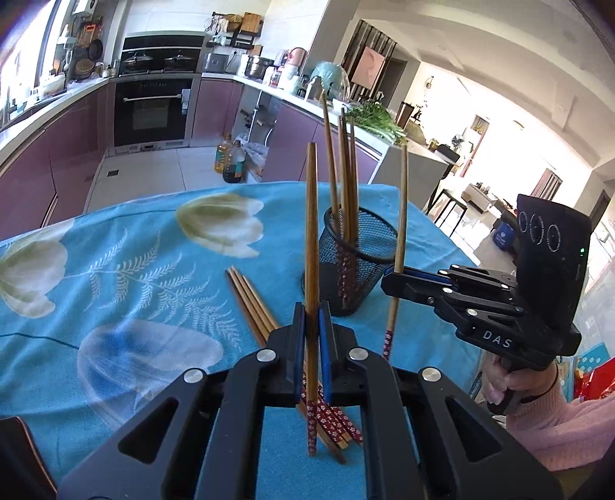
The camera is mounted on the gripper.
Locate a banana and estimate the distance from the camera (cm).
I can't tell, because I don't see any banana.
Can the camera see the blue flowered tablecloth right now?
yes
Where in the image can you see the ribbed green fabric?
The camera can't see the ribbed green fabric from here.
